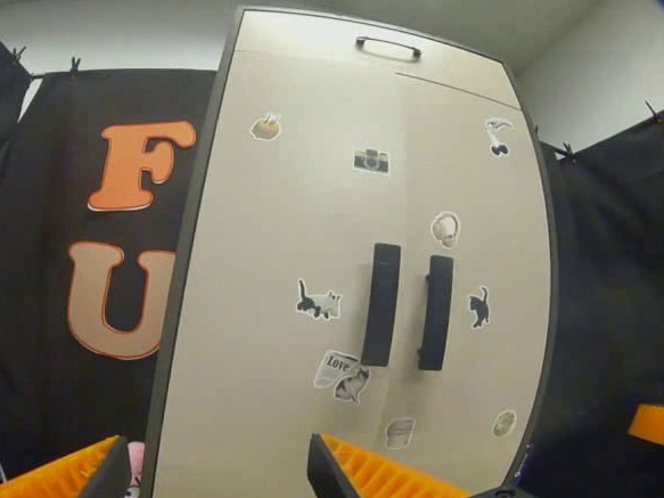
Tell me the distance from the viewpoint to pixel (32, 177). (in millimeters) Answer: 762 mm.
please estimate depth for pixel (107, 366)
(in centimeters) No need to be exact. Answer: 76 cm.
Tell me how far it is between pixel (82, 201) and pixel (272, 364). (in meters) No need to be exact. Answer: 0.80 m.
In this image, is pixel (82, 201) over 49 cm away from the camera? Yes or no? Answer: Yes.
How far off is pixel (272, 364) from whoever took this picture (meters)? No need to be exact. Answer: 0.39 m.
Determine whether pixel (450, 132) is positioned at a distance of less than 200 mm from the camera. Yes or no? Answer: No.
